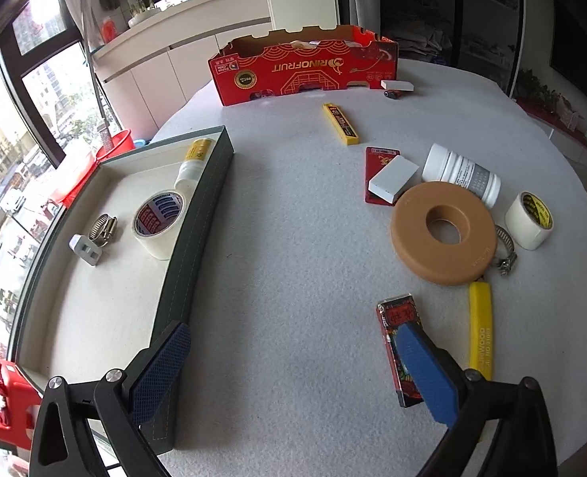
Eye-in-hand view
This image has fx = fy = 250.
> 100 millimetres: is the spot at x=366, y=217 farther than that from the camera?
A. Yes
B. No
A
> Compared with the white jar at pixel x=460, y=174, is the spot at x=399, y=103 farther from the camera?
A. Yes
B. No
A
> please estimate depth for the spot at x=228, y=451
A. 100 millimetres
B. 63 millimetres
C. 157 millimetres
A
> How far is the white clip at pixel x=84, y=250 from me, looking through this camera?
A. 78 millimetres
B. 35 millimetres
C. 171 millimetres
C
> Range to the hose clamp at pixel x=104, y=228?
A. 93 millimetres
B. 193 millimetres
B
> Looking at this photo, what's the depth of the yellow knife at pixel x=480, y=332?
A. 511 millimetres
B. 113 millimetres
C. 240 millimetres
B
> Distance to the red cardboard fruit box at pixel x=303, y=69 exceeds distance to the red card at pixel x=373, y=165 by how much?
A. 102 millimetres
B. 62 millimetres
A
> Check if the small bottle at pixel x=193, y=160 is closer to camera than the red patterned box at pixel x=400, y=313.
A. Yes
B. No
B
